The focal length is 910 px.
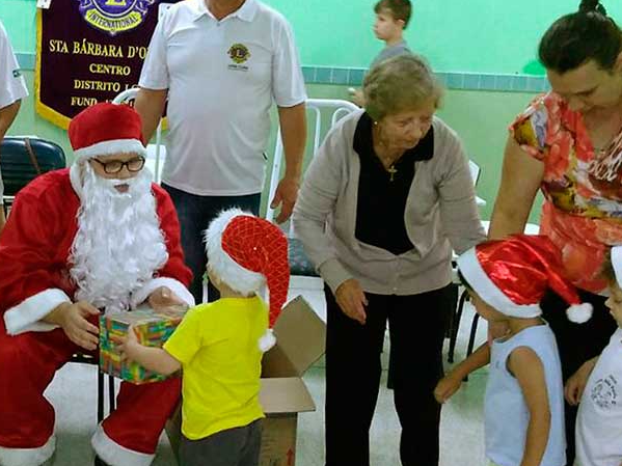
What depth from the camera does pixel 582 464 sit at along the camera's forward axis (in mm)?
2073

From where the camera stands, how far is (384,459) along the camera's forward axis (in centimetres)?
315

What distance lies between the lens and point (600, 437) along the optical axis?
200cm

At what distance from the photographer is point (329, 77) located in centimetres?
545

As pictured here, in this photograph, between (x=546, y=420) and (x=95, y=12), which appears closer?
(x=546, y=420)

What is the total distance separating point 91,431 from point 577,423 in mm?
1767

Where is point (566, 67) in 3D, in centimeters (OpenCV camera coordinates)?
(55, -36, 200)

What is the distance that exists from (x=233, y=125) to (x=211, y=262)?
1138 millimetres

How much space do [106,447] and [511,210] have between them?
4.49ft

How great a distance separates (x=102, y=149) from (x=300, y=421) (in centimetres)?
134

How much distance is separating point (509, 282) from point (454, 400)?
6.06 ft

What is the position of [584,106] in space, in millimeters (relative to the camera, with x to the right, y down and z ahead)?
(608, -282, 2071)

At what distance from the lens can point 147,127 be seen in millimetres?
3289

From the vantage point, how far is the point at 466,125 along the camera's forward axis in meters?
5.60

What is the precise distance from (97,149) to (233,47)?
693mm

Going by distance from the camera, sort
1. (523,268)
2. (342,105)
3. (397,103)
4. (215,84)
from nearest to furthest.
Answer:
(523,268) < (397,103) < (215,84) < (342,105)

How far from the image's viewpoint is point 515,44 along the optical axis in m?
5.53

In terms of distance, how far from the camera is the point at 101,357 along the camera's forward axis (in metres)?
2.50

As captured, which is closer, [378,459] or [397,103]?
[397,103]

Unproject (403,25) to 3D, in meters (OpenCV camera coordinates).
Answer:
(0.51, -1.16, 5.15)

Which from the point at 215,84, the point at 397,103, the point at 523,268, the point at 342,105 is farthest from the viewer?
the point at 342,105

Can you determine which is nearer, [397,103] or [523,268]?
[523,268]

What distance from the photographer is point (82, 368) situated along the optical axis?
3.67m
